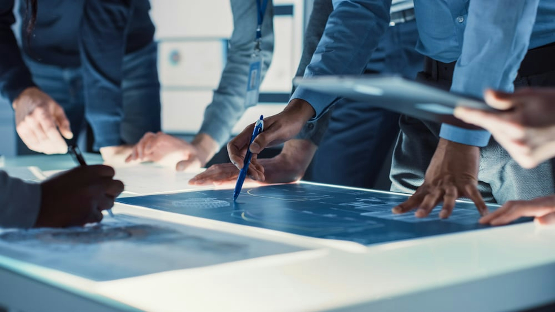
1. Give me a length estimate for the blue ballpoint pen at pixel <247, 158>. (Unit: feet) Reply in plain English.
In the real world, the longest dimension of the blue ballpoint pen at pixel <247, 158> is about 0.5 ft.
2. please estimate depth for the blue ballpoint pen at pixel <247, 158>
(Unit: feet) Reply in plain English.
Along the camera's viewing axis, the blue ballpoint pen at pixel <247, 158> is 4.8 ft out.
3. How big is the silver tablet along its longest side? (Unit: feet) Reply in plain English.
The maximum extent of the silver tablet is roughly 0.7 ft.
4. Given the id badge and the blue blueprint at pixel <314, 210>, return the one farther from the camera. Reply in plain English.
Of the id badge and the blue blueprint at pixel <314, 210>, the more remote from the camera is the id badge.
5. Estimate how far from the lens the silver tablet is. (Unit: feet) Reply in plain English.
In camera coordinates, the silver tablet has a depth of 3.3 ft.
